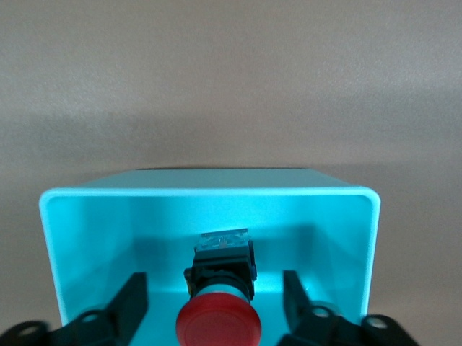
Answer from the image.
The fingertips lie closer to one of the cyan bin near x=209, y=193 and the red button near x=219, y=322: the red button.
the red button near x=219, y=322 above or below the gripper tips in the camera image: Below.
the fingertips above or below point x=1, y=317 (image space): Above.
